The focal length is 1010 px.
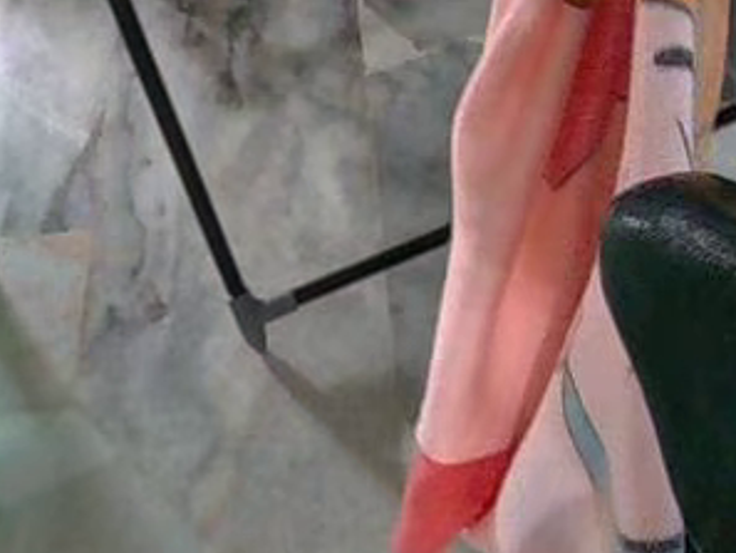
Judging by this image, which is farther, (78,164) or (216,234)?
(78,164)

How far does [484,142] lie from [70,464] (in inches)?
27.19

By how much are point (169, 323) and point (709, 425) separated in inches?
33.11

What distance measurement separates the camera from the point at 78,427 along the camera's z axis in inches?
33.97

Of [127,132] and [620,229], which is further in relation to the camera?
[127,132]

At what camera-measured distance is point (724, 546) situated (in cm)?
8.9

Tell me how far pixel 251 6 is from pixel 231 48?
65mm

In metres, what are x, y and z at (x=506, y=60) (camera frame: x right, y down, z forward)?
(0.031, -0.049, 0.232)

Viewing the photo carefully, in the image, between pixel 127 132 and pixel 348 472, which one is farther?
pixel 127 132

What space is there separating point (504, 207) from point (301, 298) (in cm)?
62.4

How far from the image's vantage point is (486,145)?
0.812ft

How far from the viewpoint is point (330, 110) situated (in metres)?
1.005

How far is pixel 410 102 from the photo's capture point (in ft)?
3.285

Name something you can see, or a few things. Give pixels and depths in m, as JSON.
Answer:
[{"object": "pink shirt", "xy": [583, 63], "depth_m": 0.223}]

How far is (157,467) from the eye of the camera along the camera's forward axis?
0.842 m

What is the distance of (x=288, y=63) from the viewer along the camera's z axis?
3.424ft

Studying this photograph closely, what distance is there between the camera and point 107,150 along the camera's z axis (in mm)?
1007

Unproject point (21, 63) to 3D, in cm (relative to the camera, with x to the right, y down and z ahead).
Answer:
(-39.4, -24.0, 108.1)
